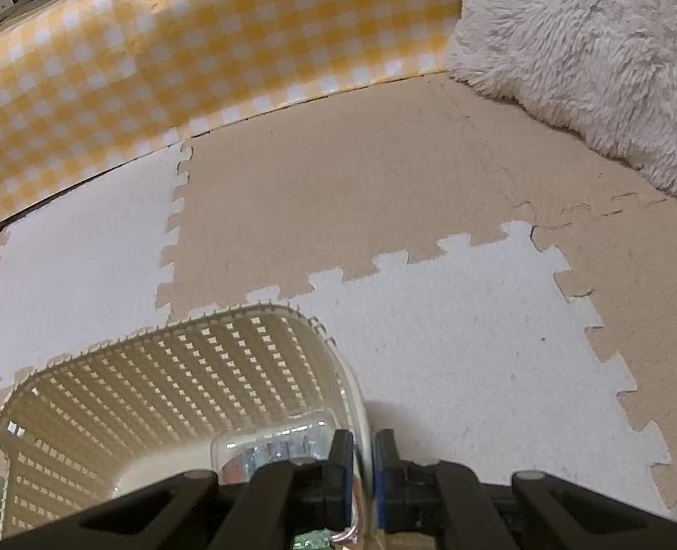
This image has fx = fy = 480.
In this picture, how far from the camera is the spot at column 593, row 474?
21.0 cm
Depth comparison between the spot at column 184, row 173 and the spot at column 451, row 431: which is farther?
the spot at column 184, row 173
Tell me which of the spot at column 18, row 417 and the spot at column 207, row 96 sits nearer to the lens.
the spot at column 18, row 417
